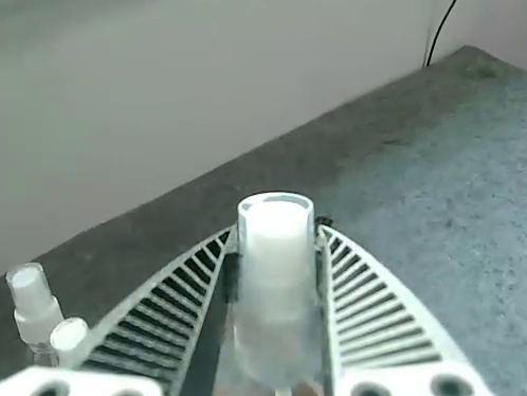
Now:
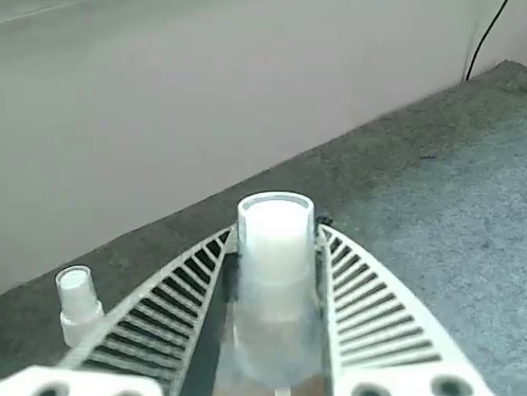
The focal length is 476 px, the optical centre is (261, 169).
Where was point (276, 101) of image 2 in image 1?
[238, 92]
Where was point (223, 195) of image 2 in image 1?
[189, 187]
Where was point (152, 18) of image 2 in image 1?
[105, 12]
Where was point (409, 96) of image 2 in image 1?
[371, 84]
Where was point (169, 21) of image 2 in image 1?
[123, 15]
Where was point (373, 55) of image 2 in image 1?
[333, 44]
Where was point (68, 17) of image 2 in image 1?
[16, 14]
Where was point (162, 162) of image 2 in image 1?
[125, 159]
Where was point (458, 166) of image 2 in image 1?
[420, 150]
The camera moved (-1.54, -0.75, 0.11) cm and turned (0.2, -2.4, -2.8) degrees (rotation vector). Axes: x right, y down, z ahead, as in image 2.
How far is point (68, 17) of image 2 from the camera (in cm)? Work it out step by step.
Match in image 1: (16, 14)
Lens distortion: small
With the camera's turn undone = (16, 14) rotated by (-0.2, 2.4, 2.8) degrees = (49, 8)
Shift in x = 49 − 68 = -19 px
Pixels from centre = 49 − 261 = -212 px
Depth = (focal length × move right − pixels from centre × move ahead) / shift = (476 × (-1.54) − (-212) × 0.11) / (-19) = (-733.04 − (-23.32)) / (-19) = -709.72 / (-19) = 37.4 cm
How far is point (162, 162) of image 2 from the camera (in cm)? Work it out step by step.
Match in image 1: (125, 159)
Lens distortion: small
With the camera's turn undone = (125, 159) rotated by (-0.2, 2.4, 2.8) degrees = (147, 155)
Shift in x = 147 − 162 = -15 px
Pixels from centre = 147 − 261 = -114 px
Depth = (focal length × move right − pixels from centre × move ahead) / shift = (476 × (-1.54) − (-114) × 0.11) / (-15) = (-733.04 − (-12.54)) / (-15) = -720.5 / (-15) = 48.0 cm
